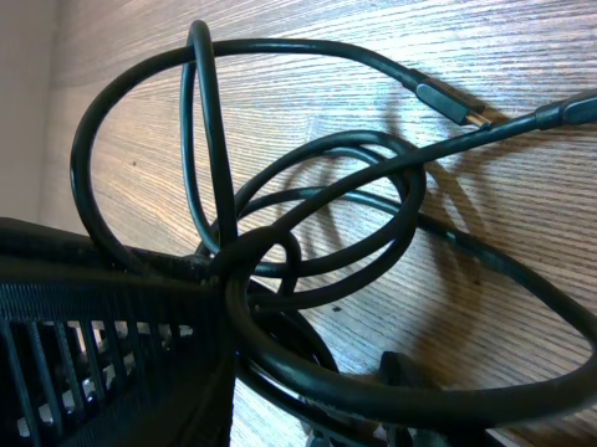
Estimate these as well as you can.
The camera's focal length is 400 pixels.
<question>Which one is deeper in the image, pixel (478,282) or pixel (147,239)?</question>
<answer>Pixel (147,239).</answer>
<question>From where this photo was taken, how far away is pixel (455,337), in mm? Roughly is fine.</question>
<answer>145 mm.</answer>
<question>Could you estimate how far pixel (473,41) is from the camera, in mm? Roughly is fine.</question>
<answer>144 mm.</answer>
<question>What's the camera depth reading for pixel (304,245), in mm? Roughly is fine.</question>
<answer>206 mm.</answer>
